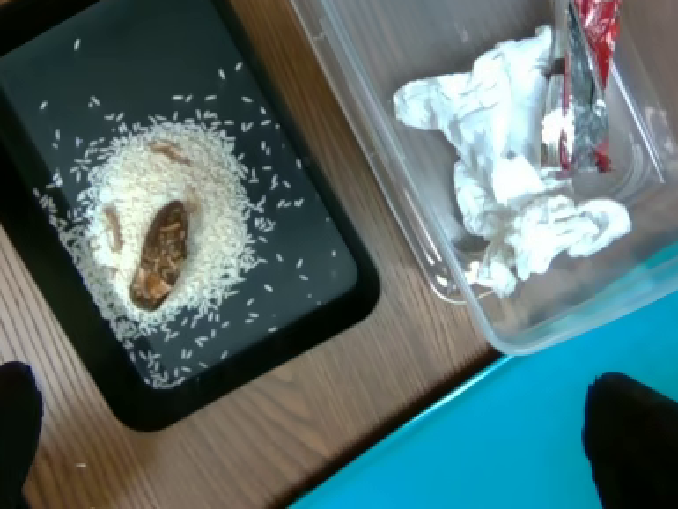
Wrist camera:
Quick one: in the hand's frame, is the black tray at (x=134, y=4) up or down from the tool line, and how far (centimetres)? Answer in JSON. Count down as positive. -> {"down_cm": -2.0}
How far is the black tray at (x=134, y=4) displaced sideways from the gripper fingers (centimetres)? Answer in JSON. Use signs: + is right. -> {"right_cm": -11.7}
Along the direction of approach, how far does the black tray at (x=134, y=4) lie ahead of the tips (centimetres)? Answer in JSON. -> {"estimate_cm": 31.3}
